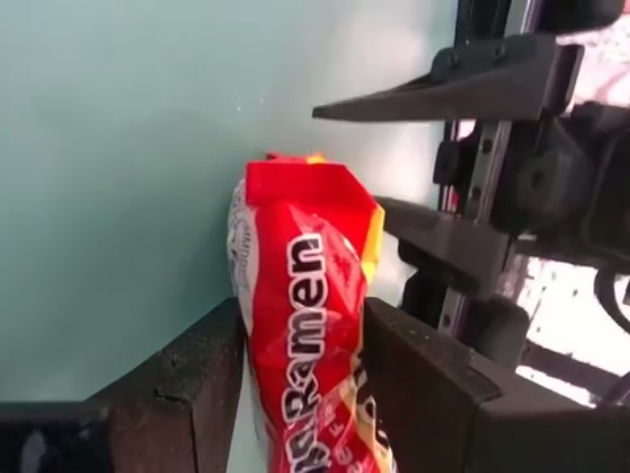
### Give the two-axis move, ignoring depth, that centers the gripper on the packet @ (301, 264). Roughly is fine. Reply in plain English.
Go 0 centimetres left and 2 centimetres up.

